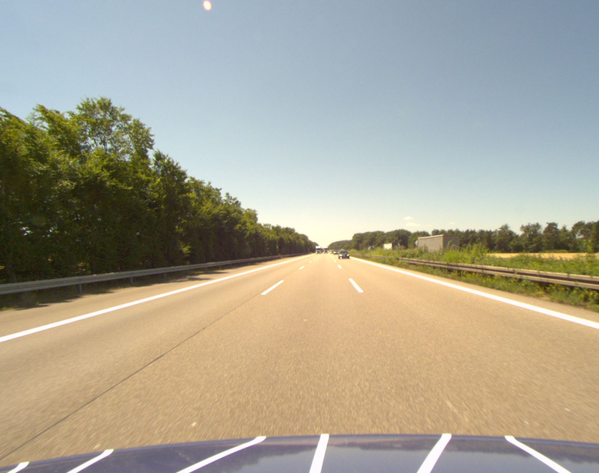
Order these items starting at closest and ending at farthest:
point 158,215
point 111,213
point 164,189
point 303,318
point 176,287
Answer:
point 303,318 < point 176,287 < point 111,213 < point 158,215 < point 164,189

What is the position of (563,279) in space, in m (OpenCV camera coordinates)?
(7.04, 1.14, 9.01)

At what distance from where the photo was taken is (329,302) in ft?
36.3

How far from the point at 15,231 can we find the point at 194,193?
20.6m

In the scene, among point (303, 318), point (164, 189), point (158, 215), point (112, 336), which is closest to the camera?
point (112, 336)

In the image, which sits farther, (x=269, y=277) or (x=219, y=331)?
(x=269, y=277)

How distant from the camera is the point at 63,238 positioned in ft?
59.5

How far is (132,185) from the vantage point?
83.3 feet

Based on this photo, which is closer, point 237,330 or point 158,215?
point 237,330

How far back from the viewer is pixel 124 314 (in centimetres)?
1046

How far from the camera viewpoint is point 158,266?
2701 centimetres

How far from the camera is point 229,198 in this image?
1946 inches

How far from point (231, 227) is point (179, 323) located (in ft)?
121

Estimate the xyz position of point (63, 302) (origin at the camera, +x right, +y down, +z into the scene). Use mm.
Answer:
(-8460, 2448, 13594)

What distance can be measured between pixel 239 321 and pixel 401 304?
468 centimetres

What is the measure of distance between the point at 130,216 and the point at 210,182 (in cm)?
2021

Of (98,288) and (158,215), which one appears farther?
(158,215)

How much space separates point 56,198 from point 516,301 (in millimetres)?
20397

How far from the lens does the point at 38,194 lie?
59.1ft

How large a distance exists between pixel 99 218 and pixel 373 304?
53.3 ft

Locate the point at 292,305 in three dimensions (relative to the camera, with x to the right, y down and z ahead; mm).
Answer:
(-167, 2108, 10860)

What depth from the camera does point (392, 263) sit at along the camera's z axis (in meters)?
32.0

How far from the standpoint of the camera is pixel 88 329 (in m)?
8.43
